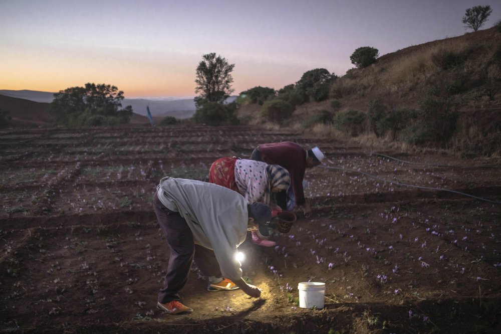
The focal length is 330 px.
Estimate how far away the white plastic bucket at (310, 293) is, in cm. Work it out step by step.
Opposite edges: (298, 294), (325, 294)
True size ≈ 26.1 cm
Size in pixels = 325 − 298 = 27 px
Depth = focal length × true size / size in pixels = 330 × 26.1 / 27 = 319.0 cm
